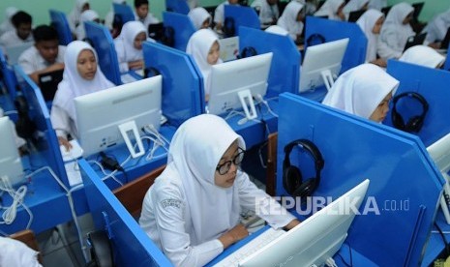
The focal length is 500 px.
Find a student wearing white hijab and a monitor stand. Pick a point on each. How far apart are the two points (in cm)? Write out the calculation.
Student wearing white hijab: pixel (75, 87), depth ≈ 270.7 cm
Monitor stand: pixel (132, 138), depth ≈ 233.7 cm
Difference in the image plane ≈ 46.2 cm
Depth difference = 270.7 − 233.7 = 37.0 cm
Total distance = √(difference in the image plane² + depth difference²) = √(46.2² + 37.0²) = 59.2 cm
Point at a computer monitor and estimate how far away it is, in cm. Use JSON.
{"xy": [117, 114], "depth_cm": 216.9}
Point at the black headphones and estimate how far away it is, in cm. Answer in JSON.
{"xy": [295, 172], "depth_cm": 188.3}
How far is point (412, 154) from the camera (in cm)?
153.2
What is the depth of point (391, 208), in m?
1.64
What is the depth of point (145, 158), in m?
2.27
